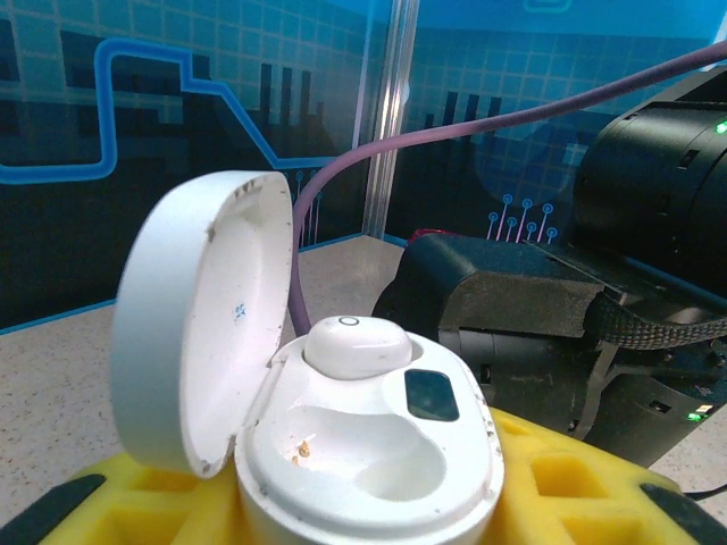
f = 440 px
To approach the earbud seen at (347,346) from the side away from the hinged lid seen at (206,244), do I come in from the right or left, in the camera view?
right
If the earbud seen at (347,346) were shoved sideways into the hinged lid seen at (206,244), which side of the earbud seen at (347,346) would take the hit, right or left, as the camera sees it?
left
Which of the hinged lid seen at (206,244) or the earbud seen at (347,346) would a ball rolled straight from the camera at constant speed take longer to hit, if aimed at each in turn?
the earbud
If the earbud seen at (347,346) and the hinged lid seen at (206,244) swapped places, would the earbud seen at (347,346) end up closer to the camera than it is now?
yes
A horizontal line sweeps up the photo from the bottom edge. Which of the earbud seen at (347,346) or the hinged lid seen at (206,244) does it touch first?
the earbud
